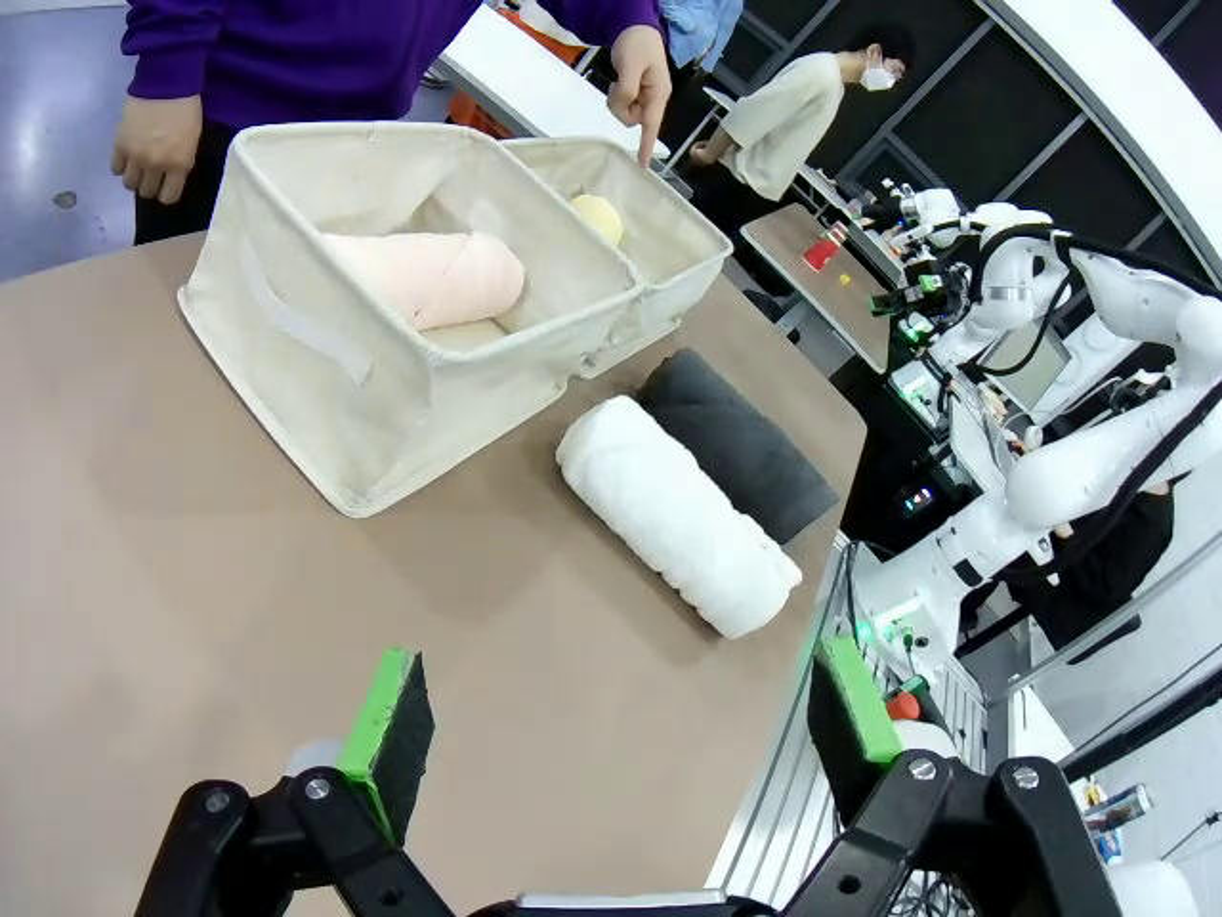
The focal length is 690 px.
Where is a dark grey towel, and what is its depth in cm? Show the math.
Location: (749, 457)
Edges: (663, 365), (808, 522)
Size in the image = √((808 - 663)² + (522 - 365)²) = 214 px
Real size ≈ 20.3 cm
Depth = focal length × real size / size in the image = 690 × 20.3 / 214 = 65.5 cm
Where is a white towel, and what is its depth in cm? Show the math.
Location: (634, 476)
Edges: (579, 419), (773, 613)
Size in the image = √((773 - 579)² + (613 - 419)²) = 274 px
Real size ≈ 20.6 cm
Depth = focal length × real size / size in the image = 690 × 20.6 / 274 = 51.9 cm
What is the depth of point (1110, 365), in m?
3.205
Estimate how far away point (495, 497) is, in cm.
49.4
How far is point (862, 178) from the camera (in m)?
4.117
